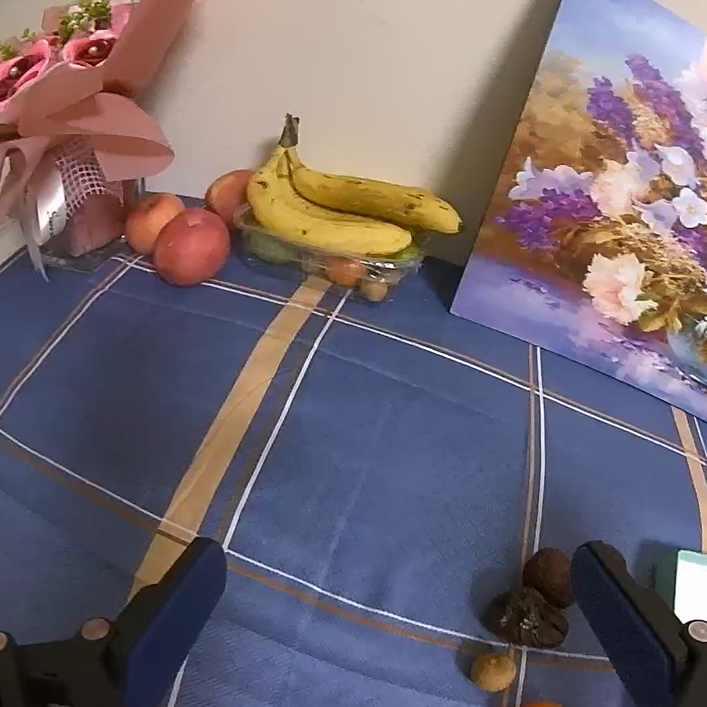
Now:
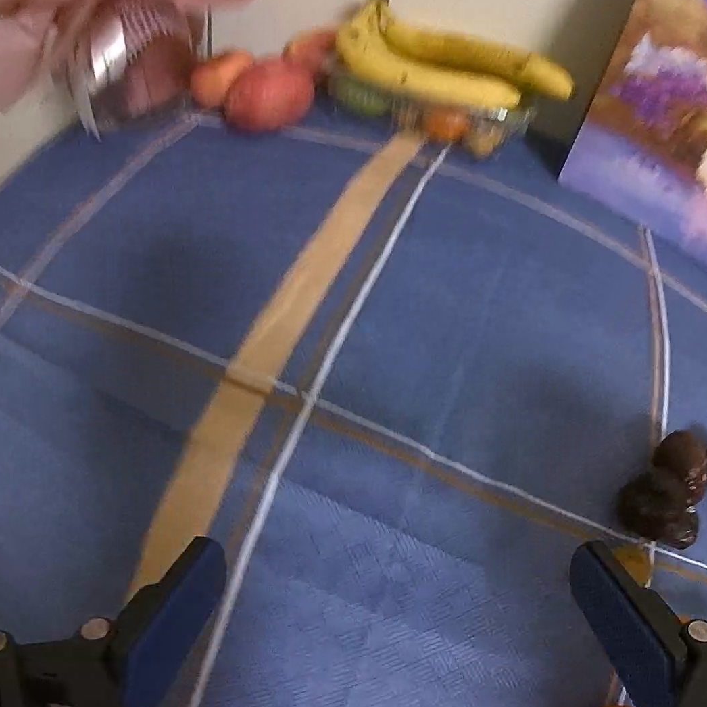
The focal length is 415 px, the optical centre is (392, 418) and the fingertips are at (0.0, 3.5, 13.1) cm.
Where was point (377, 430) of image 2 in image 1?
[275, 573]
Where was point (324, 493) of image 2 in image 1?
[234, 621]
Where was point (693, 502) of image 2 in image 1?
[563, 607]
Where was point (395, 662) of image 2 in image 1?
out of view
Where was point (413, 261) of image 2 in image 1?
[307, 419]
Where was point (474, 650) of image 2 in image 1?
out of view
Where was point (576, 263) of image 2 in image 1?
[458, 398]
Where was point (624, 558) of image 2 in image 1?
[494, 661]
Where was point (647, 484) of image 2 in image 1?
[514, 598]
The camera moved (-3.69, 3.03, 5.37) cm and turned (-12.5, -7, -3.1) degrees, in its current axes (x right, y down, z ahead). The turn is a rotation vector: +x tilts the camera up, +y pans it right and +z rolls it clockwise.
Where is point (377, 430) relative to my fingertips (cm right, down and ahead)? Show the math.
Match in image 1: (275, 573)
Lens distortion: too large to triangulate
Depth by eye ≈ 19.5 cm
Right of the camera = (x − centre x) × depth ÷ focal length = (377 − 392) × 19.5 ÷ 415 = -0.7 cm
Down from the camera = (y − centre y) × depth ÷ focal length = (430 − 418) × 19.5 ÷ 415 = 0.6 cm
From the fingertips = (right, down, depth) − fingertips = (-0.7, 0.6, 19.5) − (0.0, 3.5, 13.1) = (-0.7, -2.9, 6.4) cm
Would closing now pinch that exact spot? no
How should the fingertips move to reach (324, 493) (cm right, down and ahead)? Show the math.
Match in image 1: (234, 621)
Lens distortion: too large to triangulate
Depth by eye ≈ 17.9 cm
Right of the camera = (x − centre x) × depth ÷ focal length = (324 − 392) × 17.9 ÷ 415 = -2.9 cm
Down from the camera = (y − centre y) × depth ÷ focal length = (493 − 418) × 17.9 ÷ 415 = 3.2 cm
From the fingertips = (right, down, depth) − fingertips = (-2.9, 3.2, 17.9) − (0.0, 3.5, 13.1) = (-2.9, -0.3, 4.8) cm
Would closing now pinch that exact spot? no
